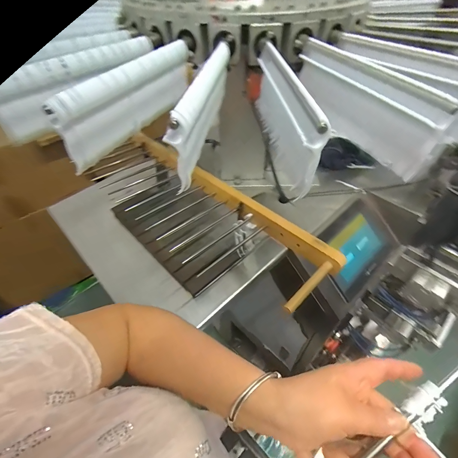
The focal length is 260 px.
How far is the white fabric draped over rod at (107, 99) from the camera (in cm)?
31.2
